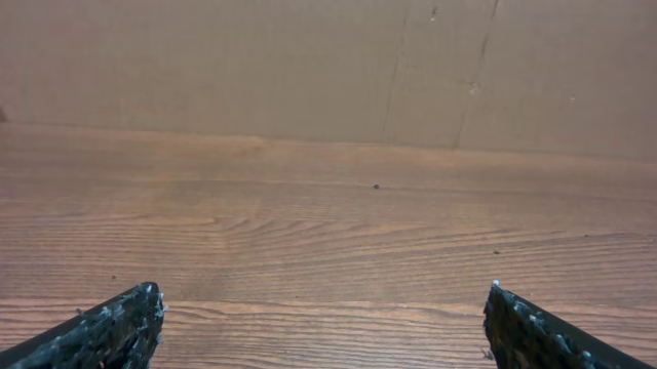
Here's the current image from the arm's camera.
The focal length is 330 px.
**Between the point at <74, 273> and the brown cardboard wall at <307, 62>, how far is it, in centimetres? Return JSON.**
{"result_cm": 43.2}

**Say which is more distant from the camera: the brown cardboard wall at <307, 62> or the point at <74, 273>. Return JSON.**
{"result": "brown cardboard wall at <307, 62>"}

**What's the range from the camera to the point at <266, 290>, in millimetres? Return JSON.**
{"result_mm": 309}

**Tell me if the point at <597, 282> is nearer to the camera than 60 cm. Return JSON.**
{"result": true}

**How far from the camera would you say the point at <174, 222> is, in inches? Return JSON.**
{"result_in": 15.0}

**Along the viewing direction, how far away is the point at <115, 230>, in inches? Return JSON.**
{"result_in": 14.2}

